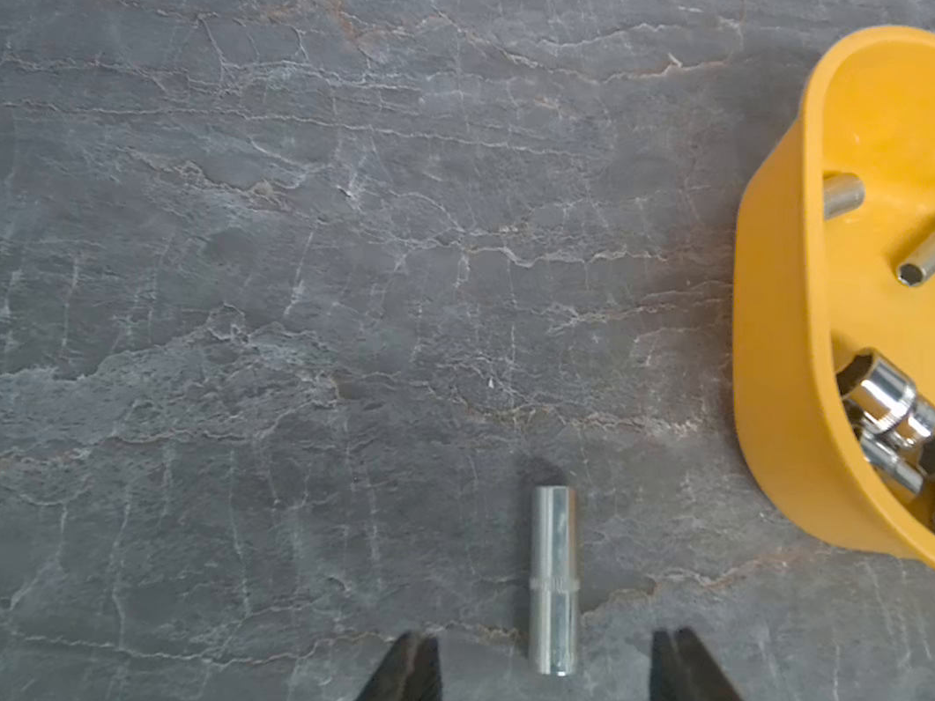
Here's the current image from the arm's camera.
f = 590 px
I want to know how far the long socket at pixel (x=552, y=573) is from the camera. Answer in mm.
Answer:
171 millimetres
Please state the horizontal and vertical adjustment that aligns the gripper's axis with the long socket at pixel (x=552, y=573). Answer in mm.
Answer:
3 millimetres to the right, 51 millimetres down
